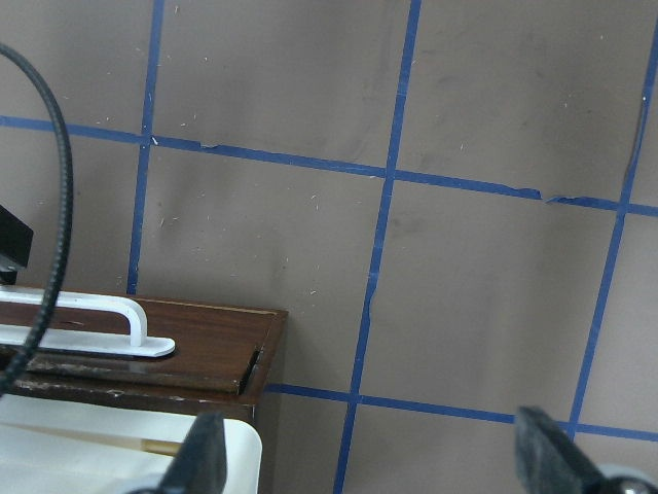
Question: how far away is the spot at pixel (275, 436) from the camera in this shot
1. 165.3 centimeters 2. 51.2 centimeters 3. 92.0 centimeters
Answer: 2. 51.2 centimeters

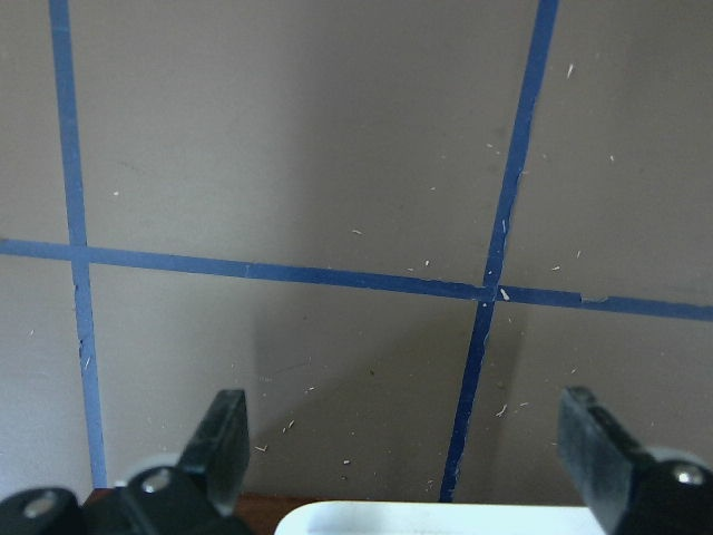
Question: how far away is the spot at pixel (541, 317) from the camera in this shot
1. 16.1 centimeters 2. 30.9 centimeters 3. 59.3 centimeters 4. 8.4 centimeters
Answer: 2. 30.9 centimeters

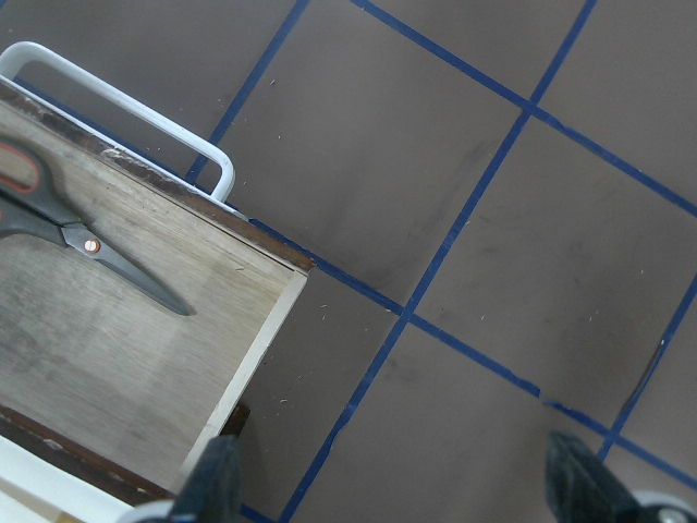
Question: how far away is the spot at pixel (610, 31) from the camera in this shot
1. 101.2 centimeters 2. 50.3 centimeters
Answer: 2. 50.3 centimeters

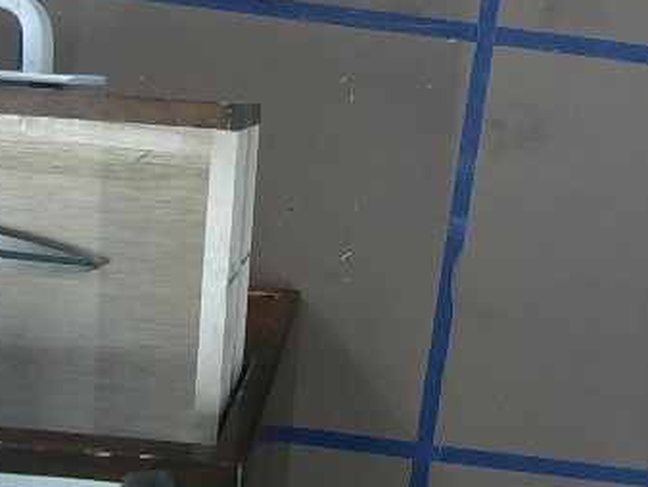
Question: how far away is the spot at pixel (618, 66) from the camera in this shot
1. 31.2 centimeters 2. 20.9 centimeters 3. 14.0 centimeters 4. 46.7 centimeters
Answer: 4. 46.7 centimeters

